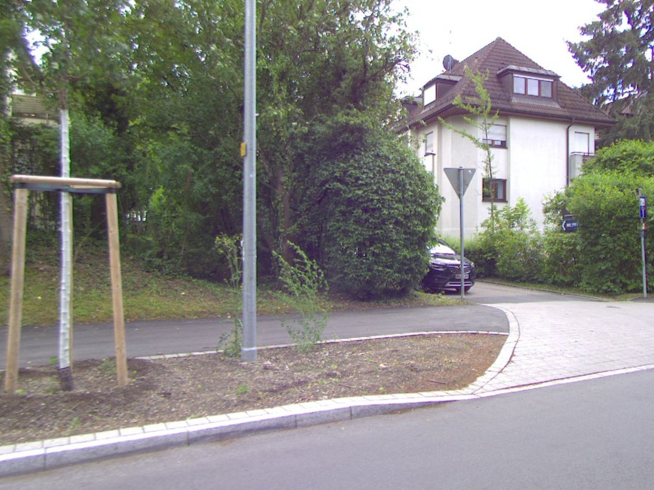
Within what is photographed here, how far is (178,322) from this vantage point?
8.27m

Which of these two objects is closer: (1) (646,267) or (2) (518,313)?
(2) (518,313)

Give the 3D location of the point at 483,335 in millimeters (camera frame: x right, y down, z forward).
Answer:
(2410, 1338, 7749)

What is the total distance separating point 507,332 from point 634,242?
9713 millimetres

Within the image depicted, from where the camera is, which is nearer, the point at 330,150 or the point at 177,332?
the point at 177,332

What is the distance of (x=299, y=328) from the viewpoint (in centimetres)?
702

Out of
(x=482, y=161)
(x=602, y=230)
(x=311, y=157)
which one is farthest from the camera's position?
(x=482, y=161)

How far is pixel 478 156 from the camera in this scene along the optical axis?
2579 centimetres

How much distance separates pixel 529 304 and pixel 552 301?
1.17m

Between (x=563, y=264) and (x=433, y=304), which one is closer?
(x=433, y=304)

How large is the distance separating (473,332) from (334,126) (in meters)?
5.18

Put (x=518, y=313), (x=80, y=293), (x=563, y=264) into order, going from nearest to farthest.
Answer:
(x=80, y=293), (x=518, y=313), (x=563, y=264)

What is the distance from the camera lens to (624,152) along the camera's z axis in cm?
2066

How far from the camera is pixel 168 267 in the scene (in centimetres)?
1068

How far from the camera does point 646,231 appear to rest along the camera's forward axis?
1505 centimetres

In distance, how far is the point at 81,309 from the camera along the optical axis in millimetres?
8678

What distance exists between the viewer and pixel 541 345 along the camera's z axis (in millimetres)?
7170

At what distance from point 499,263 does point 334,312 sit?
1167 cm

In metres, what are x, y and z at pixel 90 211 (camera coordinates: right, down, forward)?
(-5.55, -0.77, 12.57)

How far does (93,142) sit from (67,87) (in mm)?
5133

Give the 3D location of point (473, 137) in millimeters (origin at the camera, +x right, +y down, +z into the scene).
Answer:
(6575, -4652, 22703)

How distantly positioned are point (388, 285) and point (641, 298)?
7.30 metres

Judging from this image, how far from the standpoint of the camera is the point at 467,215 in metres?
25.9
